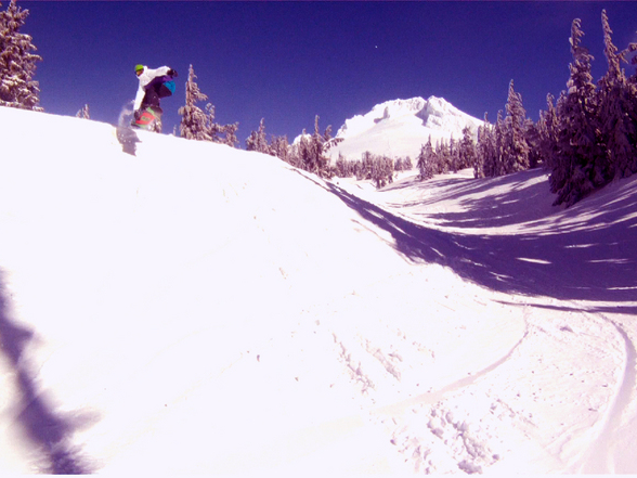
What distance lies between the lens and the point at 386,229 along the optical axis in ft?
33.1

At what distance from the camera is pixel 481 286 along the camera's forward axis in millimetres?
8127

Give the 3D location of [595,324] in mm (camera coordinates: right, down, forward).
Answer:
(4206, 1297, 5823)

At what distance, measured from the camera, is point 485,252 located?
12.4m

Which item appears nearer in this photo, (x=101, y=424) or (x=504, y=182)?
(x=101, y=424)

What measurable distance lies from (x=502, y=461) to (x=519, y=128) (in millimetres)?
58102

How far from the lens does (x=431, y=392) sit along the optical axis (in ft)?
12.4

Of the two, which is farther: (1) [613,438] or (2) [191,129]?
(2) [191,129]

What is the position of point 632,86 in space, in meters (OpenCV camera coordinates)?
(19.49, -9.48, 23.84)

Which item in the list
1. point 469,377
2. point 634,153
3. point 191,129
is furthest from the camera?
point 191,129

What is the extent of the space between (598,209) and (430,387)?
62.9ft

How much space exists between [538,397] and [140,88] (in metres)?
9.30

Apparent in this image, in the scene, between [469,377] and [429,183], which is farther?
[429,183]

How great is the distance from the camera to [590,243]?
13.3 m

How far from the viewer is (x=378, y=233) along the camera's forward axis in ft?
30.8

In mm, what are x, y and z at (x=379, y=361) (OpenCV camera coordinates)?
(699, 1387, 4333)

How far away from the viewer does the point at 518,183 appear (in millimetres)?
32105

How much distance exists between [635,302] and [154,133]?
36.5 ft

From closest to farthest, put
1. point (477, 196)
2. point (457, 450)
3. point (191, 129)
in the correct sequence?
point (457, 450)
point (477, 196)
point (191, 129)

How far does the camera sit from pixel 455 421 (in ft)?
10.8

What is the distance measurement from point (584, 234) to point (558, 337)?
464 inches

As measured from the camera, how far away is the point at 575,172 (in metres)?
22.5

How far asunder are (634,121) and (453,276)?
22503 mm
